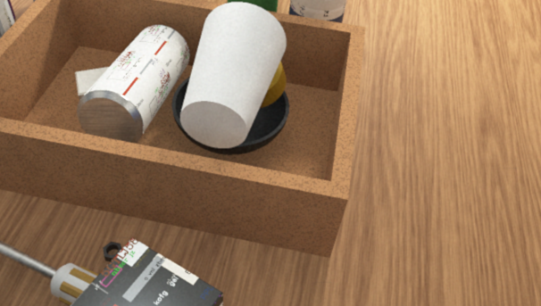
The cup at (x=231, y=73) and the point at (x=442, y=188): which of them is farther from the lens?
point at (x=442, y=188)

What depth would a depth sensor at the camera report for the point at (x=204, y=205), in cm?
37.5

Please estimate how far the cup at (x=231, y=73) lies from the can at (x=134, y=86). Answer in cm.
8.2

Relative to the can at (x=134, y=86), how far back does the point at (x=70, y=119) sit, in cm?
7.5

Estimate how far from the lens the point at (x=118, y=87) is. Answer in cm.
38.0

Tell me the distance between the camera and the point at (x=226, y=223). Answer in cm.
38.7

